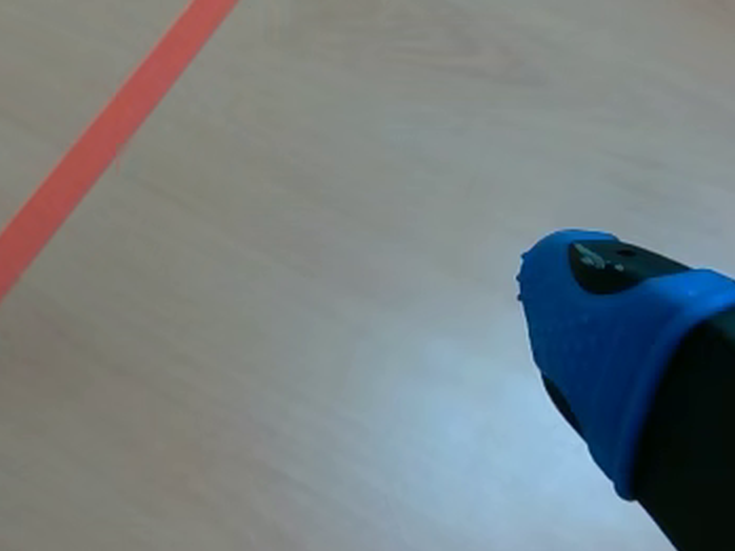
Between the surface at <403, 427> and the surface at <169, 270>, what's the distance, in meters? About 0.115 m
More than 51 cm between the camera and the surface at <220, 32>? No
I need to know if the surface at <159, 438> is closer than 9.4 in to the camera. No
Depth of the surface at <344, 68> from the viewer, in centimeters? About 40.3 cm
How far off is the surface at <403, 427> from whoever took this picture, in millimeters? About 322 mm
